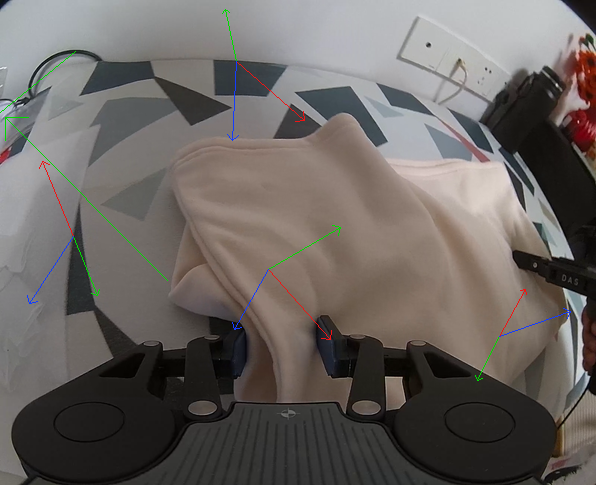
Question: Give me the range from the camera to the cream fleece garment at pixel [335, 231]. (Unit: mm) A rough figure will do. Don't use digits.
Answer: one hundred fifty-seven millimetres

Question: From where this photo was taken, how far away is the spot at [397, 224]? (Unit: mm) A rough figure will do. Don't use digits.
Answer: one hundred sixty-two millimetres

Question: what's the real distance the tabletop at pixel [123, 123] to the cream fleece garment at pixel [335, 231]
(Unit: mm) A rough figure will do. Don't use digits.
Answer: two hundred forty-six millimetres

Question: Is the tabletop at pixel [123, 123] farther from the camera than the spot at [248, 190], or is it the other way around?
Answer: the tabletop at pixel [123, 123]

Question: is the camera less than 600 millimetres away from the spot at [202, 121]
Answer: yes

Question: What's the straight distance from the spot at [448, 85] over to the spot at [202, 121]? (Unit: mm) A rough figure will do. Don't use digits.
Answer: four hundred seventy-three millimetres

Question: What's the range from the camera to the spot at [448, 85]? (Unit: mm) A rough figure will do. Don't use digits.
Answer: four hundred one millimetres

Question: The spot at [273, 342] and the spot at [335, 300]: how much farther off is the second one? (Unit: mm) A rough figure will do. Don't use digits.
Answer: twenty-three millimetres

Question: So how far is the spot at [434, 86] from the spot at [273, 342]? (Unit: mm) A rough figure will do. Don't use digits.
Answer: five hundred forty-seven millimetres

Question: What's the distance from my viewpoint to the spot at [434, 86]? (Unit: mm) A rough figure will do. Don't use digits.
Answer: four hundred six millimetres

